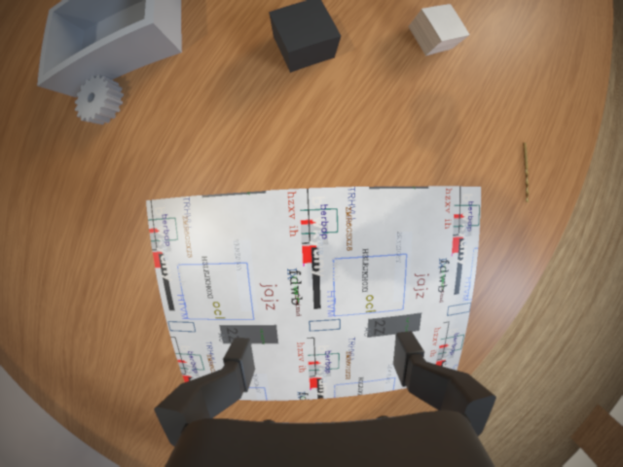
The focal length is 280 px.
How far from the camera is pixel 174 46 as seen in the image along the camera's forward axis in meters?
0.17

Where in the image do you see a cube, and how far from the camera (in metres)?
(305, 34), 0.156 metres

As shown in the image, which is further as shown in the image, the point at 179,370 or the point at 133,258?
the point at 179,370

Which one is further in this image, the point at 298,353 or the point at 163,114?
the point at 298,353

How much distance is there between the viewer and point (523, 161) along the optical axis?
21.7 cm

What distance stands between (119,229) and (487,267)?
35.1 centimetres

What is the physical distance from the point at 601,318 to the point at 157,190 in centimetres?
224.7

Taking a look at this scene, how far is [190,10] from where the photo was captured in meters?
0.18

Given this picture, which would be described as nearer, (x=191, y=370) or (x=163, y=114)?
(x=163, y=114)

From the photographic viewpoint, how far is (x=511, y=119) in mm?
209

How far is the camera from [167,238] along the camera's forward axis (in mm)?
217

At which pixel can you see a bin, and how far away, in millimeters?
(110, 51), 142 millimeters

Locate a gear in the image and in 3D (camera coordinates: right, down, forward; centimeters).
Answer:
(102, 101), at (-17.5, -11.0, 16.9)

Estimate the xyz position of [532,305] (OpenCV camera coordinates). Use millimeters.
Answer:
(1005, 325, 959)

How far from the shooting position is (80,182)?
202 mm

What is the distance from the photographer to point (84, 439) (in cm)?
27.3

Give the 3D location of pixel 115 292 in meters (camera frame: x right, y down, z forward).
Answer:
(-0.194, 0.058, 0.224)

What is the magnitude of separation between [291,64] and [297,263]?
0.16 m

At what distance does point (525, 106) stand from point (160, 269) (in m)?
0.39

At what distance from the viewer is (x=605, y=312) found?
3.398 feet
